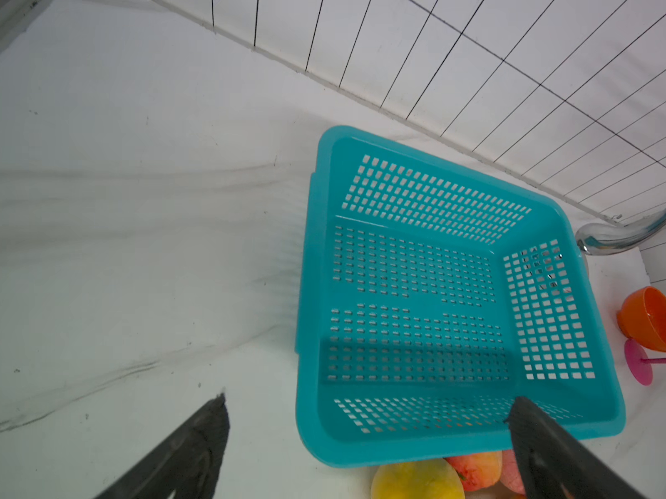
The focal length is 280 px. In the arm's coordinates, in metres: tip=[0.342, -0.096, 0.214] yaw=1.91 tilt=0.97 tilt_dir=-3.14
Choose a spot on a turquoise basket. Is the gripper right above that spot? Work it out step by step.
Turquoise basket: at (449, 319)
Going straight down, the gripper lands at: (266, 393)
Gap right in the image ≈ 0.221 m
Gap up in the image ≈ 0.080 m
Image right, in the arm's axes = (cos(yaw), sin(yaw)) = (cos(1.91), sin(1.91)) = (-0.333, 0.943)
Image up, in the arm's axes = (-sin(yaw), cos(yaw)) = (-0.943, -0.333)
Move = gap right × image right + gap up × image up = 0.221 × (-0.333, 0.943) + 0.080 × (-0.943, -0.333) = (-0.149, 0.182) m
Goal = tip + move = (0.342, -0.096) + (-0.149, 0.182) = (0.193, 0.086) m
Distance to move = √((-0.149)² + 0.182²) = 0.235 m
Lined up (within 0.02 m)? 0.235 ≥ 0.02, so no
